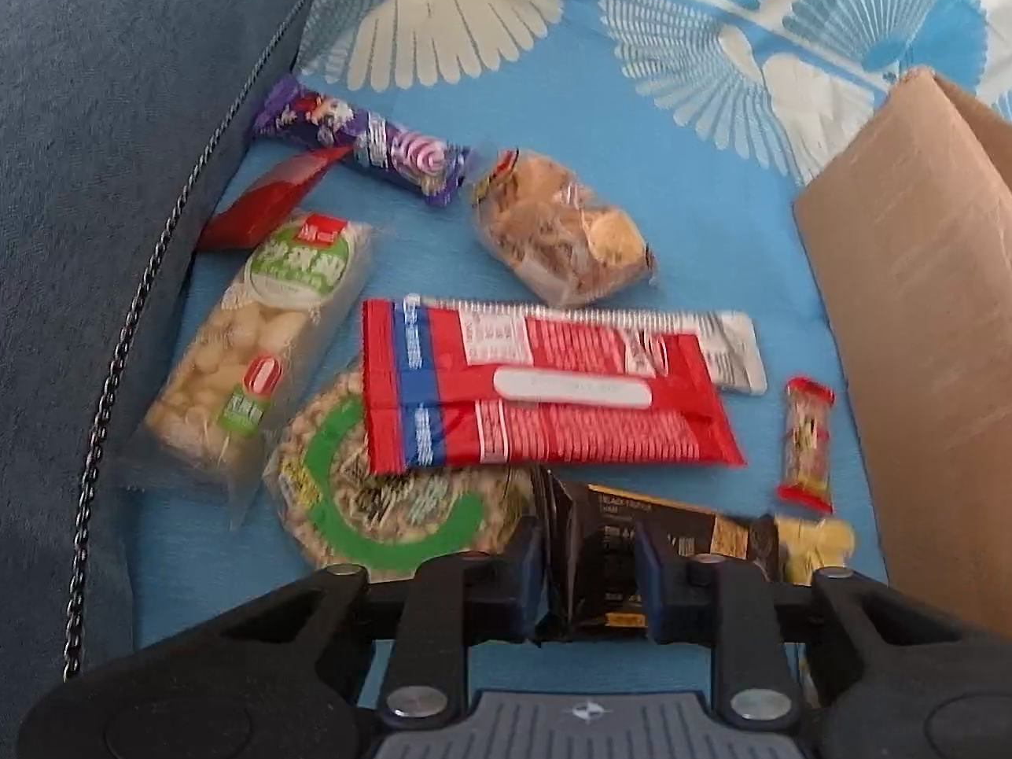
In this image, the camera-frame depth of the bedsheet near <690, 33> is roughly 38 cm.
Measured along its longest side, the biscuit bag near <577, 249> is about 7 cm.
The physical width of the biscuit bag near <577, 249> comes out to 4 cm.
